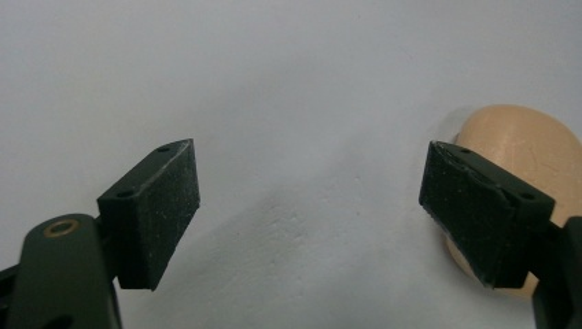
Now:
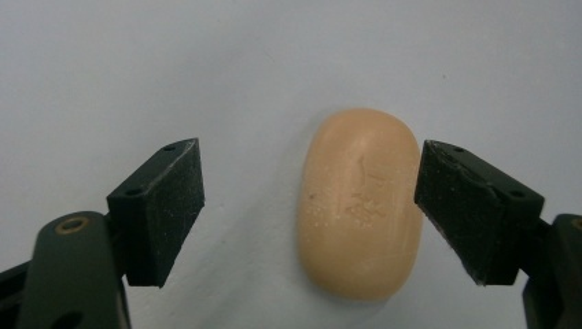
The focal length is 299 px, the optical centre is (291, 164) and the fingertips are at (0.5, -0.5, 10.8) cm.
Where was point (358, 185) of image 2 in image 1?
[531, 171]
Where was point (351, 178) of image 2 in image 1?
[521, 164]
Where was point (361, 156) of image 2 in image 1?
[530, 145]
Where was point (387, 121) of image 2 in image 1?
[541, 117]
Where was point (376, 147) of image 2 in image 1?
[541, 139]
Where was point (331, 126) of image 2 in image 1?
[481, 120]
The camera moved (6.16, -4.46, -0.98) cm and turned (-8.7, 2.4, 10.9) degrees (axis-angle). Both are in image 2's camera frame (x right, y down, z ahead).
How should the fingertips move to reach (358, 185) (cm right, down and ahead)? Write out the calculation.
In image 1: (531, 171)
Lens distortion: small
Corrected for the turn = (531, 171) rotated by (8.7, -2.4, -10.9) degrees = (508, 82)
Disparity in x = 508 - 358 = 150 px
Pixels from centre = 508 - 291 = 217 px
Depth = (focal length × move right - pixels from centre × move ahead) / disparity = (299 × 6.16 - 217 × (-0.98)) / 150 = (1841.84 - (-212.66)) / 150 = 2054.5 / 150 = 13.7 cm
Right of the camera = (x - centre x) × depth / focal length = (358 - 291) × 13.7 / 299 = 3.1 cm
Down from the camera = (y - centre y) × depth / focal length = (185 - 164) × 13.7 / 299 = 1.0 cm
Offset = (right, down, depth) - fingertips = (3.1, 1.0, 13.7) - (0.5, -0.5, 10.8) = (2.6, 1.5, 2.9) cm
Between the fingers? no
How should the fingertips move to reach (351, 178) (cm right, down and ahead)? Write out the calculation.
In image 1: (521, 164)
Lens distortion: small
Corrected for the turn = (521, 164) rotated by (8.7, -2.4, -10.9) degrees = (498, 77)
Disparity in x = 498 - 351 = 147 px
Pixels from centre = 498 - 291 = 207 px
Depth = (focal length × move right - pixels from centre × move ahead) / disparity = (299 × 6.16 - 207 × (-0.98)) / 147 = (1841.84 - (-202.86)) / 147 = 2044.7 / 147 = 13.9 cm
Right of the camera = (x - centre x) × depth / focal length = (351 - 291) × 13.9 / 299 = 2.8 cm
Down from the camera = (y - centre y) × depth / focal length = (178 - 164) × 13.9 / 299 = 0.7 cm
Offset = (right, down, depth) - fingertips = (2.8, 0.7, 13.9) - (0.5, -0.5, 10.8) = (2.3, 1.2, 3.1) cm
Between the fingers? no
